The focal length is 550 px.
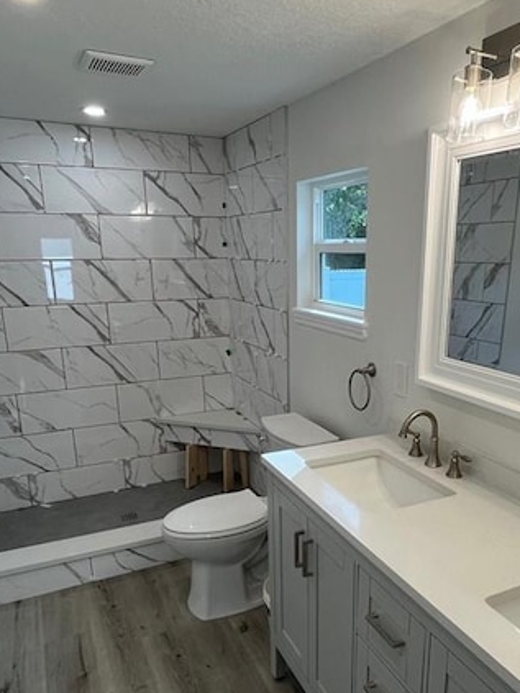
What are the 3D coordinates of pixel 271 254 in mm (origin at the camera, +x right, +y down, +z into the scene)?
(83, -467, 3054)

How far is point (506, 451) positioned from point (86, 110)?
2.62m

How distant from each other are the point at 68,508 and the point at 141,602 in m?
1.01

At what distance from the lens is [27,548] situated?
288 cm

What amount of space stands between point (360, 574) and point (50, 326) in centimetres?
260

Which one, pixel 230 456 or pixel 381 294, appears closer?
pixel 381 294

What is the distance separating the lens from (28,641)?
238 cm

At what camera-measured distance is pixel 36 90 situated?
2670 mm

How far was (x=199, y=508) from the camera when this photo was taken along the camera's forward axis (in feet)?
8.24

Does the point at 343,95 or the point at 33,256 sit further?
the point at 33,256

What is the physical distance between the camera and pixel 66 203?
3395mm

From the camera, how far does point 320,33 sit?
1.87 m

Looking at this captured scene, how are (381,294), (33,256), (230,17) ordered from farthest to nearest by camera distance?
1. (33,256)
2. (381,294)
3. (230,17)

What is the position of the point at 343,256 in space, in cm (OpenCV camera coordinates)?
(40, -39, 257)

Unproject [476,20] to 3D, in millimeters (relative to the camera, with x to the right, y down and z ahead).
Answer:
(627, -913, 1627)

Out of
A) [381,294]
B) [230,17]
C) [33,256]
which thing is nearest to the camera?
[230,17]

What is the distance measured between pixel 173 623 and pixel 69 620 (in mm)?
479

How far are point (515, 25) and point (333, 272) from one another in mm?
1336

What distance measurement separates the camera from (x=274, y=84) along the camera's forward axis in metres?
2.44

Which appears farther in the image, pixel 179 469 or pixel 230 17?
pixel 179 469

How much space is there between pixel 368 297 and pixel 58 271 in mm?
2017

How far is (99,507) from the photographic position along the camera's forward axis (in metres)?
3.40

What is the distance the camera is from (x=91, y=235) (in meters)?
3.46
